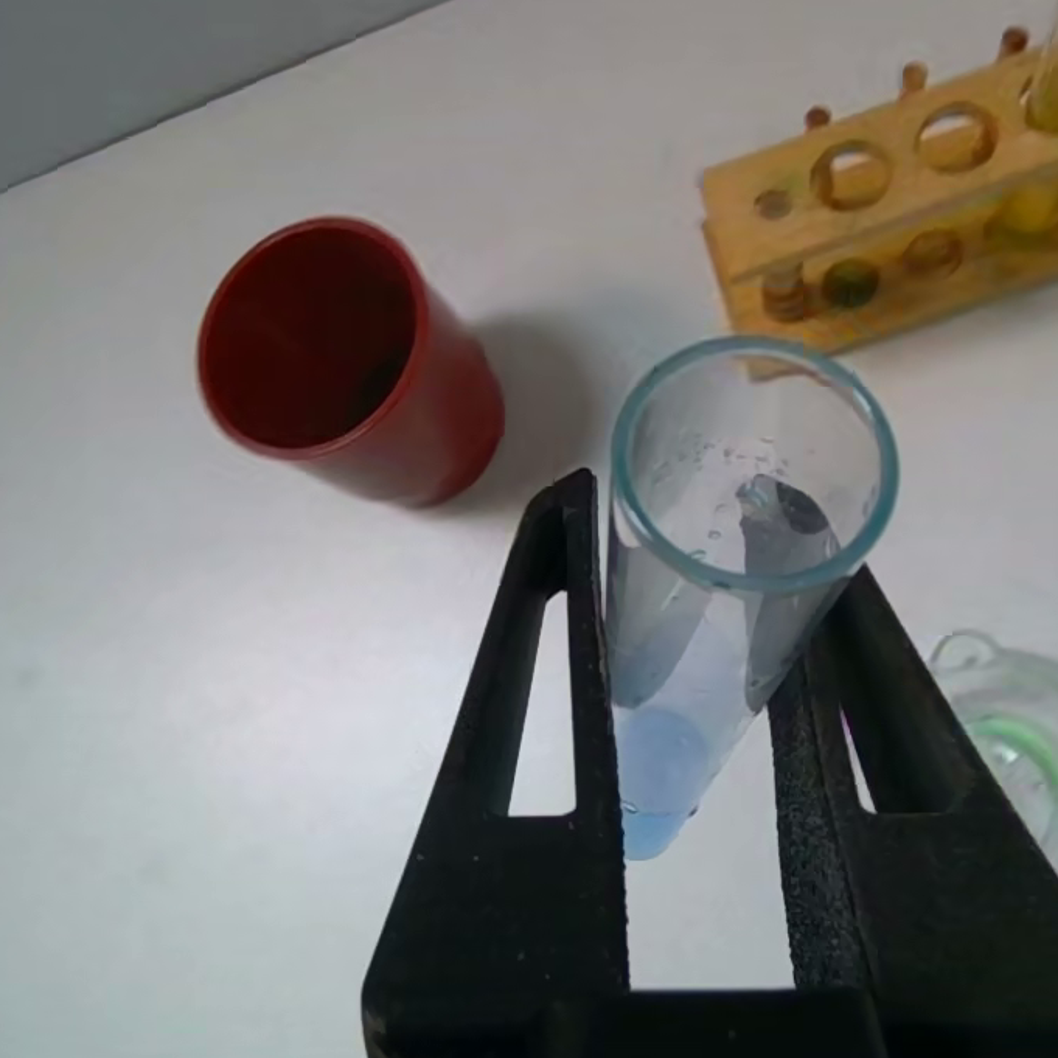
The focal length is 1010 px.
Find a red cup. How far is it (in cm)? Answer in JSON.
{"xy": [351, 390], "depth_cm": 39.8}
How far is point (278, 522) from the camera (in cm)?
41.4
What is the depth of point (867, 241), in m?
0.29
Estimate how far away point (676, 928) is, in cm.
33.9
